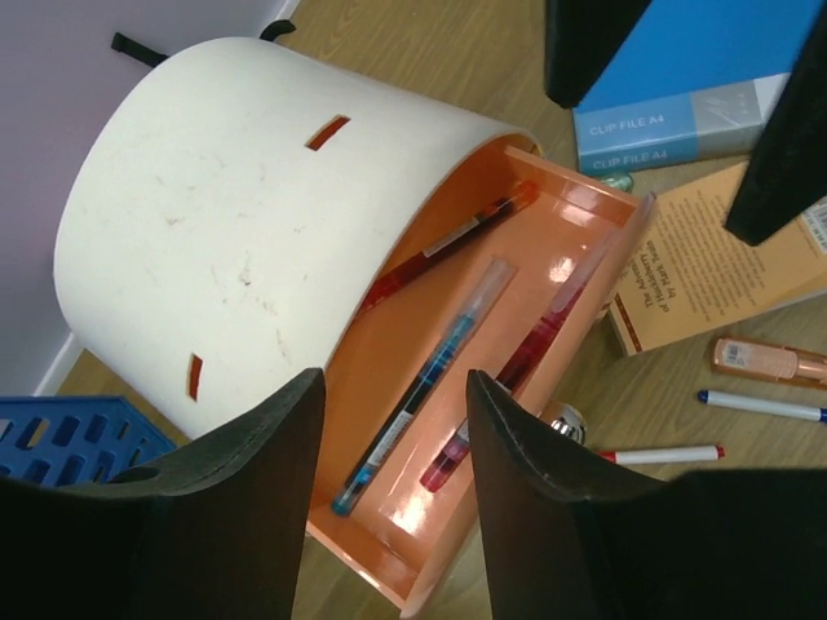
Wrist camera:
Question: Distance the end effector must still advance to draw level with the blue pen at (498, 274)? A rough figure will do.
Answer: roughly 82 millimeters

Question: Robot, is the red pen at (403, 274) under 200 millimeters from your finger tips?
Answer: yes

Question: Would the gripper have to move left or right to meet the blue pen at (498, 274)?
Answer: right

